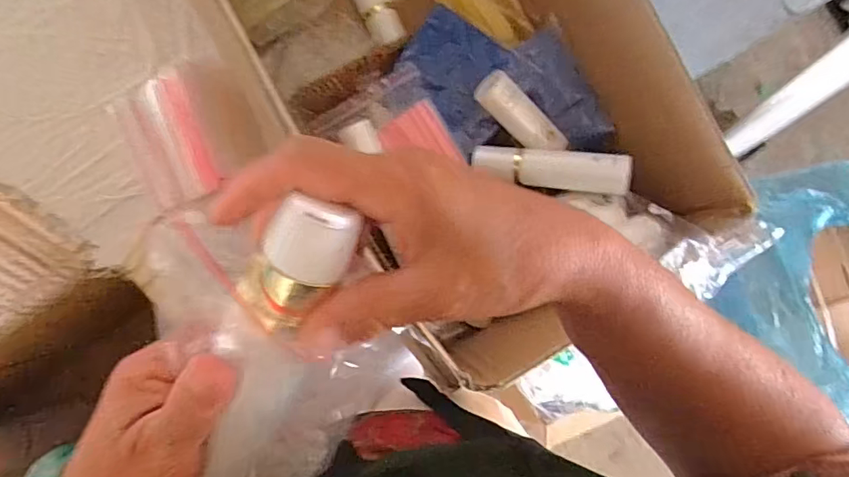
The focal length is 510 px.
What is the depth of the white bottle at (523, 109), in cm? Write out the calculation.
Endpoints: (489, 74), (565, 150)
Real size ≈ 12.1 cm
Size in pixels = √((565 − 489)² + (150 − 74)²) = 107 px
Depth = focal length × real size / size in pixels = 510 × 12.1 / 107 = 57.7 cm
